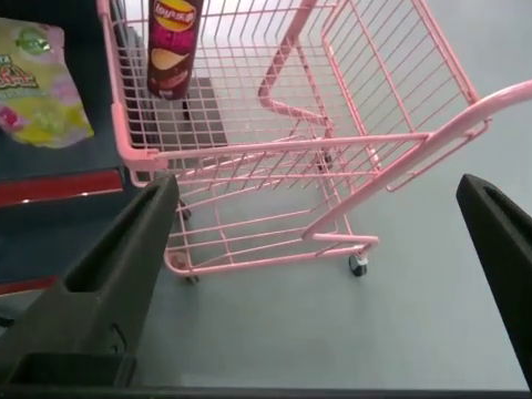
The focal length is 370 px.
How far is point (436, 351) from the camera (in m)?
1.16
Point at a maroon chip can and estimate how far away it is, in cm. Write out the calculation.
Position in the image: (174, 44)
Endpoints: (148, 46), (195, 50)
Apparent size = √((195 - 148)² + (50 - 46)²) = 47 px
Real size ≈ 6.1 cm
Depth = focal length · real size / apparent size = 370 · 6.1 / 47 = 48.0 cm
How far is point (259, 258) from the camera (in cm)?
112.4
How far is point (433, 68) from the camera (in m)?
1.68
